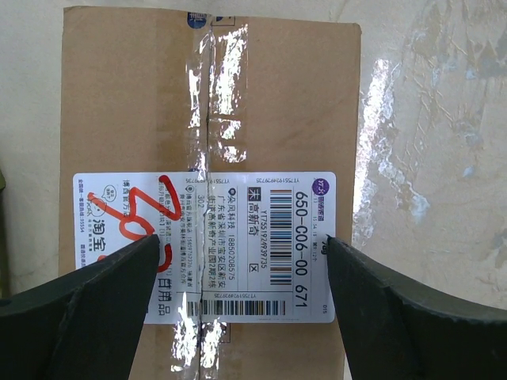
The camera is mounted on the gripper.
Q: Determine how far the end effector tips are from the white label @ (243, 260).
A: Approx. 0.4 inches.
